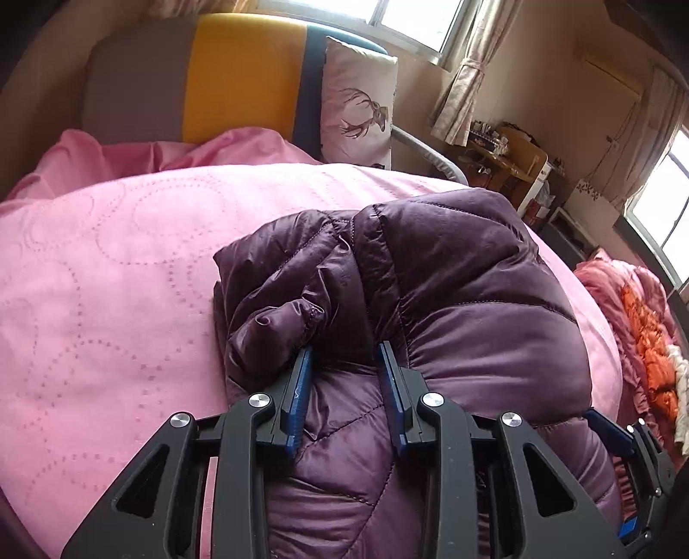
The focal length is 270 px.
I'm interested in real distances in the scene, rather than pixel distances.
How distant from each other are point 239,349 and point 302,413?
39 millimetres

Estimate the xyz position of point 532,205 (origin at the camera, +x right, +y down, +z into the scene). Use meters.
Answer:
(1.648, -0.730, 1.829)

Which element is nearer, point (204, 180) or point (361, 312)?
point (361, 312)

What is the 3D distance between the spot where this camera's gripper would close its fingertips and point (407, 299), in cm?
4.3

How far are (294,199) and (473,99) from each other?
1533mm

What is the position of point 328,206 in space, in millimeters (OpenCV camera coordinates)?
(-17, -90, 282)

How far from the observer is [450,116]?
121.6cm

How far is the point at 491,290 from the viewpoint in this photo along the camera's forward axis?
12.4 cm

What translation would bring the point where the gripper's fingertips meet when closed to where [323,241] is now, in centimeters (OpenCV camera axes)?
(-1.1, -6.0, 1.1)

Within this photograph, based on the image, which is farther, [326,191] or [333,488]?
[326,191]

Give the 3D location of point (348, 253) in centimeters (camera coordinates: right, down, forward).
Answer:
(0.2, -1.8, 13.8)

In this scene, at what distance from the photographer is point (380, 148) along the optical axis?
0.88 m

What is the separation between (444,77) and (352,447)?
1815mm

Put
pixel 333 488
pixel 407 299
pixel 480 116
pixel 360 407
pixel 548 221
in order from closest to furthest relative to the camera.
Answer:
pixel 333 488, pixel 360 407, pixel 407 299, pixel 480 116, pixel 548 221

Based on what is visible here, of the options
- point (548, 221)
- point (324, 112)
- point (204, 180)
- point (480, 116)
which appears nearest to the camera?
point (204, 180)

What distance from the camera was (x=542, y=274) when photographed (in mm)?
131

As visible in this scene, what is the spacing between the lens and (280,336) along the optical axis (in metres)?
0.10

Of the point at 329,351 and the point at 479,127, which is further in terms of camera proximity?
the point at 479,127

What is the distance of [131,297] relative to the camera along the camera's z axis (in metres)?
0.14

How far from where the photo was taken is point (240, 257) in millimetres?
143

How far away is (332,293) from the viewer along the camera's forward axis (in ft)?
0.42

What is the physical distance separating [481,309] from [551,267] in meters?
0.42

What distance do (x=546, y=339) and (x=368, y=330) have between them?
92 millimetres

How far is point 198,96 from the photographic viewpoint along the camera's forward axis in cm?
56.2

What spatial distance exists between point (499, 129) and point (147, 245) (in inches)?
92.40

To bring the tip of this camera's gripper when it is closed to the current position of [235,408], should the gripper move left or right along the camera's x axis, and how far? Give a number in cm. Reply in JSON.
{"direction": "left", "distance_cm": 3.3}

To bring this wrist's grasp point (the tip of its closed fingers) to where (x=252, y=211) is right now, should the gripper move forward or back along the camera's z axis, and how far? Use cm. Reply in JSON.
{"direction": "forward", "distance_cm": 11.3}
